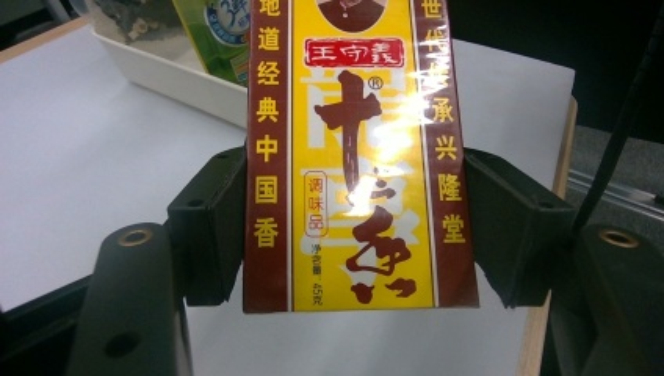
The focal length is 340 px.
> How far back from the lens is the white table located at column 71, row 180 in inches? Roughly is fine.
Close to 10 in.
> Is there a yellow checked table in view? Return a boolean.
false
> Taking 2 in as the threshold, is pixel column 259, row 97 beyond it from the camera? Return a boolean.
true
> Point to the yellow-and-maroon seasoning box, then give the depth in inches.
column 356, row 148, 3 in
